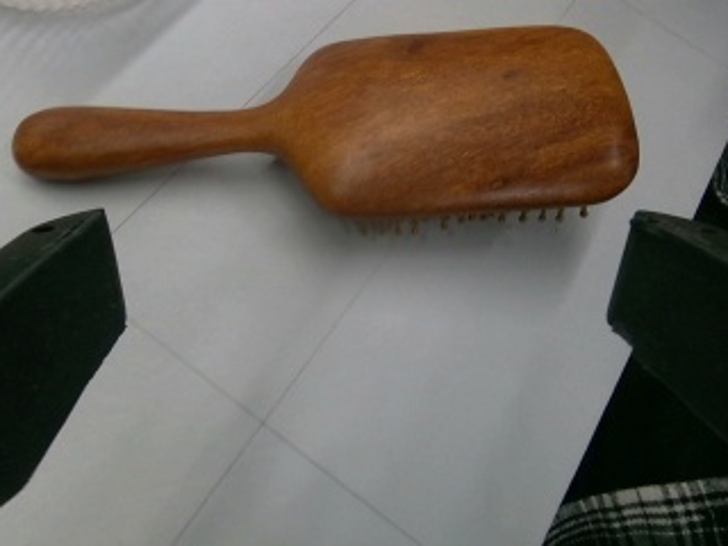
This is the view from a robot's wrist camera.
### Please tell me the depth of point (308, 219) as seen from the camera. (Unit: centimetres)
21.0 centimetres or so.

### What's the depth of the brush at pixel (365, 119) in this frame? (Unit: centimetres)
The depth is 18.1 centimetres.

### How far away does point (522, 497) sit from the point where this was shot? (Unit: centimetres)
It's about 18.7 centimetres away.

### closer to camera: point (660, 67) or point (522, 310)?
Point (522, 310) is nearer.

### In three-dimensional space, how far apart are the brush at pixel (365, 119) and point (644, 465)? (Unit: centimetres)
The distance is about 17.4 centimetres.

